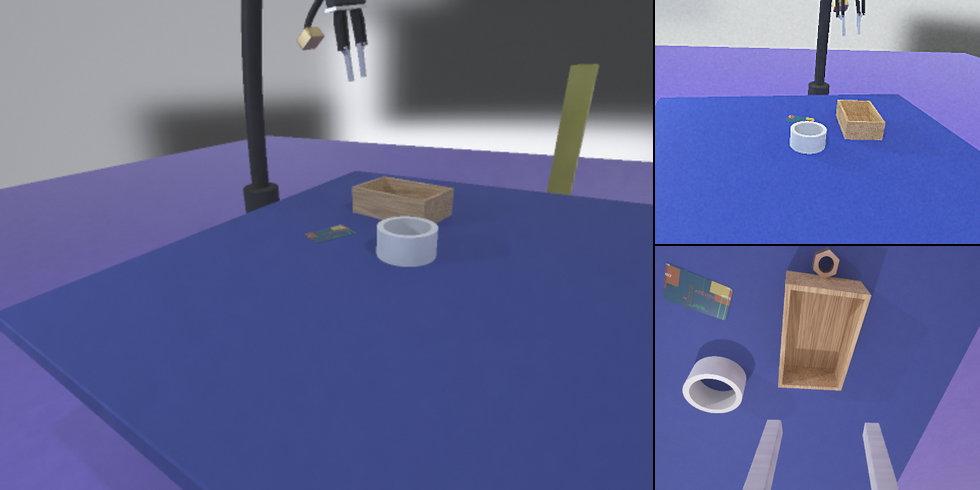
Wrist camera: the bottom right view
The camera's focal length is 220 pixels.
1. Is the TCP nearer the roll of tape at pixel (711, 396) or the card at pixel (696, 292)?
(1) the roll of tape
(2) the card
2
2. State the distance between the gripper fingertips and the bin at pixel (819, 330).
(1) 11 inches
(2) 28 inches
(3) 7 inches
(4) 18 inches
1
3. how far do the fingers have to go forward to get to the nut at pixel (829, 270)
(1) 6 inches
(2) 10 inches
2
